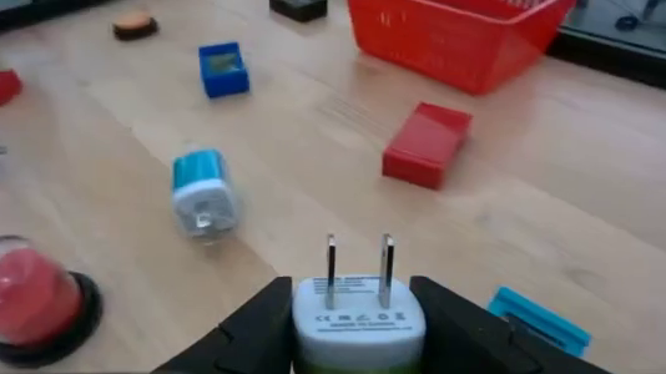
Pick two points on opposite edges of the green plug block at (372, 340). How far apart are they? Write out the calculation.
Physical size: about 2.7 cm
Edge pixels: (296, 340), (424, 340)
Size in pixels = 424 - 296 = 128 px
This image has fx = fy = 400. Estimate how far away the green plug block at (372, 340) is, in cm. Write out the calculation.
Depth = focal length * physical size / size in pixels = 400 * 2.7 / 128 = 8.4 cm
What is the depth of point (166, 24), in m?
0.439
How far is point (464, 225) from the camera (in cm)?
21.0
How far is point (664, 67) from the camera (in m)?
0.279
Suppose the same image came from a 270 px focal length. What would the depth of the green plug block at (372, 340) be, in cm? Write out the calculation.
Depth = focal length * physical size / size in pixels = 270 * 2.7 / 128 = 5.7 cm
